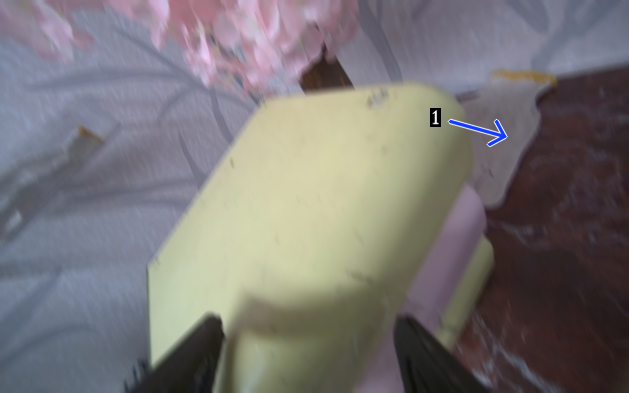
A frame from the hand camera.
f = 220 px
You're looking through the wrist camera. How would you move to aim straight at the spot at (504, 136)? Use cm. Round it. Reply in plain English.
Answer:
Pointing the fingers straight at the spot at (504, 136) calls for a shift of 26 cm right and 3 cm up.
